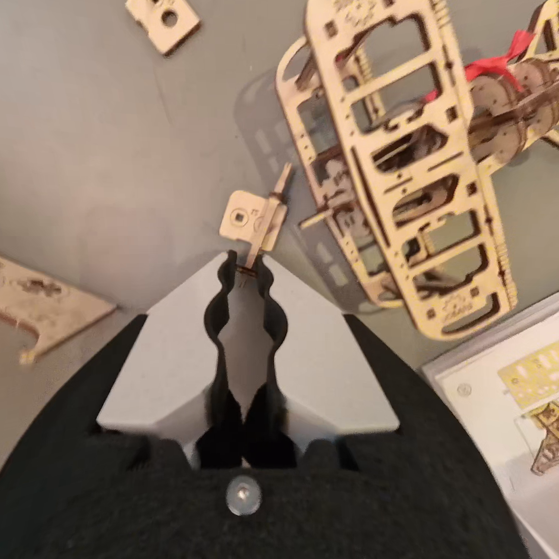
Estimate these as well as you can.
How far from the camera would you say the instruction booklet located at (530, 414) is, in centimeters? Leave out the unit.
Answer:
15.9
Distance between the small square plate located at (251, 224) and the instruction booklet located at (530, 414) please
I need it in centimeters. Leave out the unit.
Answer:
16.6
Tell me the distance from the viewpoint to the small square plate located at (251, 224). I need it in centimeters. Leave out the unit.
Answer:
15.6
